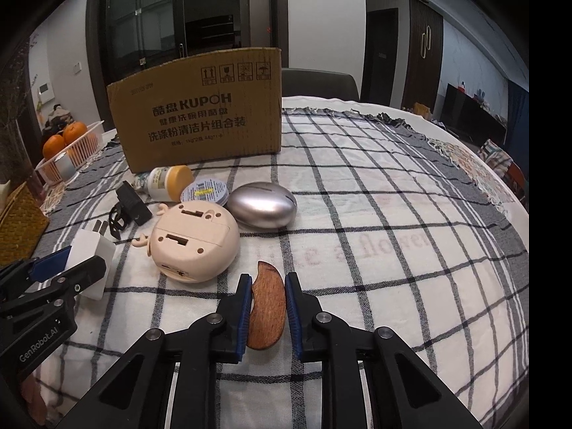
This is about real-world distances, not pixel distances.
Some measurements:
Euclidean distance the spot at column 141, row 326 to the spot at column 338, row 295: 14.9cm.
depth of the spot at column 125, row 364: 4.4cm.
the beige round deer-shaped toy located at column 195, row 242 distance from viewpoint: 13.1cm.
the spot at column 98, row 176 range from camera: 28.0cm.
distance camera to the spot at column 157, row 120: 20.7cm.
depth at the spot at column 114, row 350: 10.0cm.
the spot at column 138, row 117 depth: 19.6cm.
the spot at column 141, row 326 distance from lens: 11.8cm.
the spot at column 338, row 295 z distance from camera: 13.6cm.
